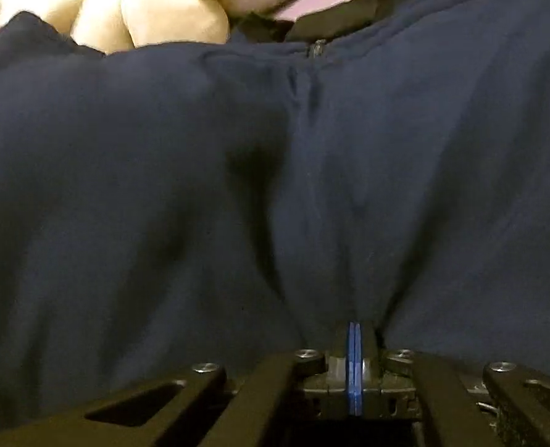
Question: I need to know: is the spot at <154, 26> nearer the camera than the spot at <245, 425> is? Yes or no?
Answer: No

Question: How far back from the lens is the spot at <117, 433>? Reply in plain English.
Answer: That's 6.5 cm.

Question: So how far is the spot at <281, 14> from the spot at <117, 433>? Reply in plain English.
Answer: Just about 58.5 cm.

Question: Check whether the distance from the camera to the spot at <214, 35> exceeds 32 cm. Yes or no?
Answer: Yes

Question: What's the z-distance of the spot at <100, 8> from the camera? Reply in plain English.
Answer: I'd estimate 64.6 cm.

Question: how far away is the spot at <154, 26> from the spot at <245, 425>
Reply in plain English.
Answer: About 63.3 cm, straight-line.

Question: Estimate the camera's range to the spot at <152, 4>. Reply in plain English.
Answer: The spot at <152, 4> sits about 58.6 cm away.

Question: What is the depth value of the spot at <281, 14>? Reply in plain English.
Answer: 56.3 cm.

